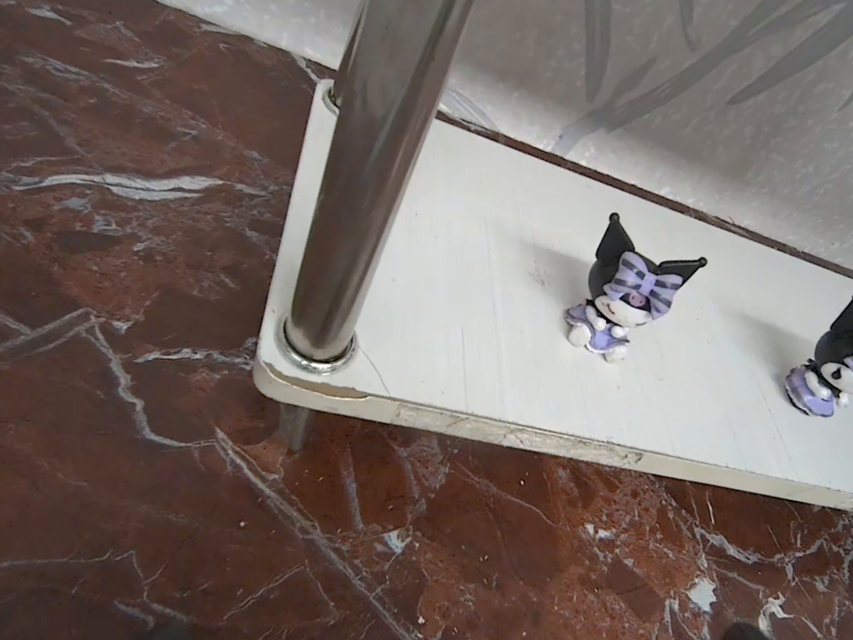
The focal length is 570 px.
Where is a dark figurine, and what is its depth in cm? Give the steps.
Location: (635, 286)
Opposite edges: (588, 275), (664, 314)
Size in pixels = √((664 - 588)² + (314 - 275)²) = 85 px
Actual size ≈ 3.8 cm
Distance = focal length × actual size / size in pixels = 570 × 3.8 / 85 = 25.5 cm
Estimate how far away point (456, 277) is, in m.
0.273
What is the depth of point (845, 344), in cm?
29.6
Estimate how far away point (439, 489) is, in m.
0.279
